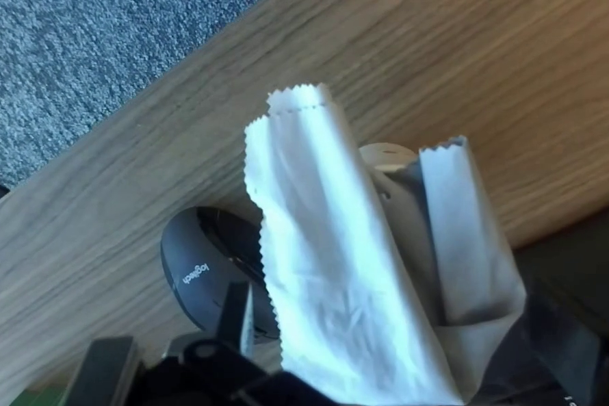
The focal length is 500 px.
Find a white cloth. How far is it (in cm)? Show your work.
Pixel: (396, 289)
Endpoints: (264, 268), (496, 222)
Apparent size = sqrt((496 - 264)**2 + (268 - 222)**2) = 237 px
True size ~ 8.7 cm
Depth = focal length * true size / apparent size = 500 * 8.7 / 237 = 18.4 cm
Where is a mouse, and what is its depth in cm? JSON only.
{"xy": [210, 240], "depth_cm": 29.6}
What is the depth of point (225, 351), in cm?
11.4
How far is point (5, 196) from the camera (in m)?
0.346
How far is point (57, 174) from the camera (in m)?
0.333
